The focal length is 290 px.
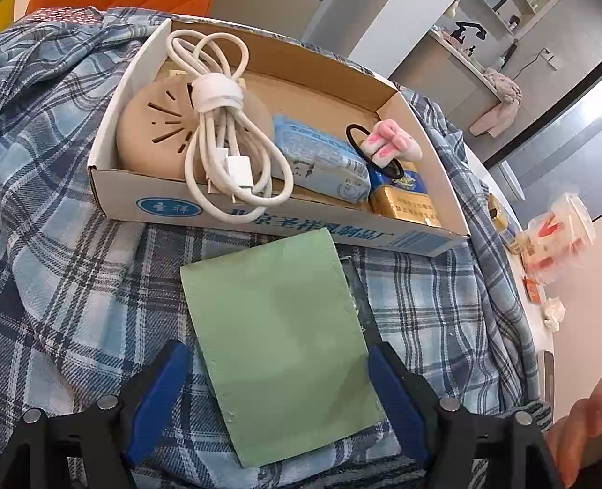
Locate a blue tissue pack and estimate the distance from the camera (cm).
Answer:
(320, 157), 17.3 cm

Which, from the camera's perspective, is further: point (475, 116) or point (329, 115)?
point (475, 116)

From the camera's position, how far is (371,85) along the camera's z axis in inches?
10.38

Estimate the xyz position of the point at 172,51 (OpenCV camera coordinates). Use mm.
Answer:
(-58, -95, 106)

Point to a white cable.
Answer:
(239,171)

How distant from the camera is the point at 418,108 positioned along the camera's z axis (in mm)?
379

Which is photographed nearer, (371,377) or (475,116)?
(371,377)

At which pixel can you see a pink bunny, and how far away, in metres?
[390,143], 0.205 metres

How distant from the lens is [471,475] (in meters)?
0.04

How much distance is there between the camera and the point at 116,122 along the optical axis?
11.0cm

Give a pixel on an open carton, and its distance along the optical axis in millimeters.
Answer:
[413,239], 185 millimeters

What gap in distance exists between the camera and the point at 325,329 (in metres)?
0.12

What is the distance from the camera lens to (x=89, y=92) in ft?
0.48

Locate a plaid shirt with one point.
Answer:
(20, 246)

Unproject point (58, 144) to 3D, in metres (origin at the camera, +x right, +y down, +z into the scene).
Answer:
(-0.144, -0.066, 0.121)

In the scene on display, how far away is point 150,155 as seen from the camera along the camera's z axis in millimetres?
108

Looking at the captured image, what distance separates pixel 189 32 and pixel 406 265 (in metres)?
0.21

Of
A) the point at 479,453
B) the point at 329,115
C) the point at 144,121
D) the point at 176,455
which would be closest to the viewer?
the point at 479,453

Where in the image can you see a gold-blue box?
[404, 199]

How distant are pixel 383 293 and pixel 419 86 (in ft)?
4.58

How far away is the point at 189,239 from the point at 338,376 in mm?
97

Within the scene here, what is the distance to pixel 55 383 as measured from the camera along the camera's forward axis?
7.8cm

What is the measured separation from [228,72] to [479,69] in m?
2.01
